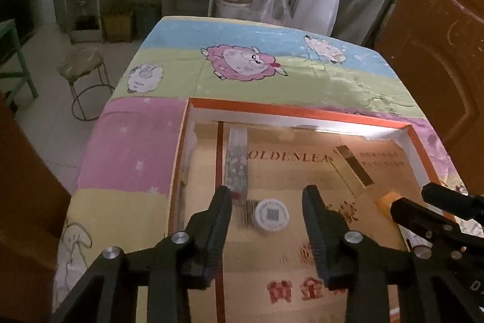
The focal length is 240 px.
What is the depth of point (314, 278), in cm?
16.9
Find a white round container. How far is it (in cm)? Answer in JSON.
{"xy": [270, 215], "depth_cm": 18.4}
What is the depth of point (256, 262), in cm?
16.9
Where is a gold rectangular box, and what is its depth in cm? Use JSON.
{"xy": [354, 168], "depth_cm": 23.1}
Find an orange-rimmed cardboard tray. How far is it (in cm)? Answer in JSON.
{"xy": [298, 112], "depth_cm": 26.3}
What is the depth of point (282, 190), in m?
0.22
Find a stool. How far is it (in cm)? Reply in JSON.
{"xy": [82, 70], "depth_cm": 80.1}
